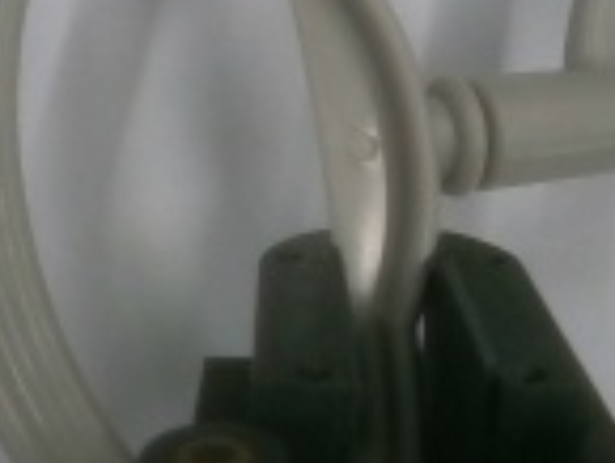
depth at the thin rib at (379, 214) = 8.8 cm.
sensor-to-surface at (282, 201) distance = 12.5 cm.
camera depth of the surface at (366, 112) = 8.6 cm.
